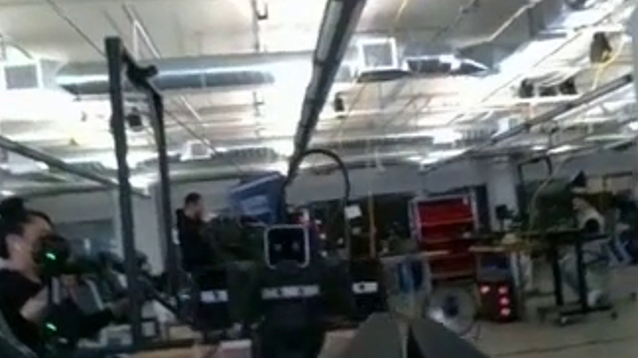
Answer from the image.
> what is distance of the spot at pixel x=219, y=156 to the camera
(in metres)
Approximately 5.38 meters.
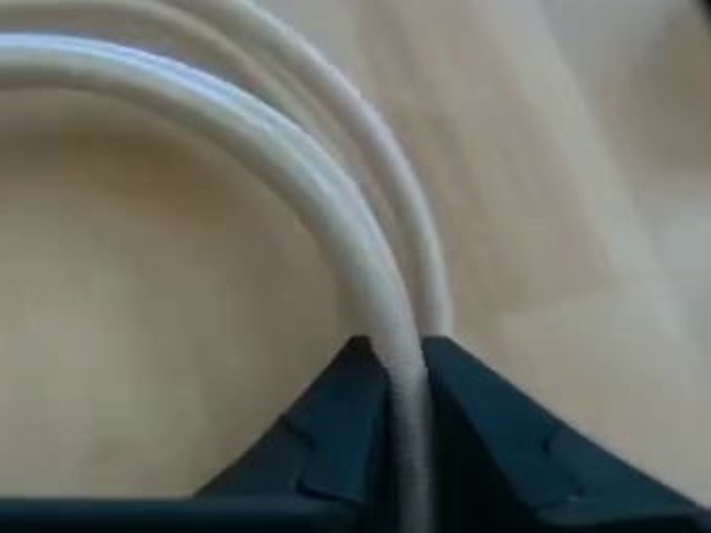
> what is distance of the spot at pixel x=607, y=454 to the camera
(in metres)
Approximately 0.07 meters.
